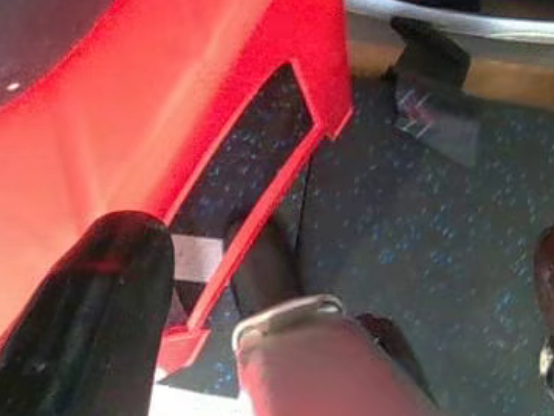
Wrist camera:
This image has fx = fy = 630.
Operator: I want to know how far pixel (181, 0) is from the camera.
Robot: Roughly 21.8 centimeters from the viewpoint.
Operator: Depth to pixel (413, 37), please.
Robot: I'd estimate 72.3 centimeters.
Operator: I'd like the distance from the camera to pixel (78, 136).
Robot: I'd say 21.5 centimeters.
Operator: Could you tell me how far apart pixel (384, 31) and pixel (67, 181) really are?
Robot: Approximately 59.3 centimeters.
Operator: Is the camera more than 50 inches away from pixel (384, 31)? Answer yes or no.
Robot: No
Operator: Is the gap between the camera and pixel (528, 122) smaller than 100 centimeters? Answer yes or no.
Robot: Yes
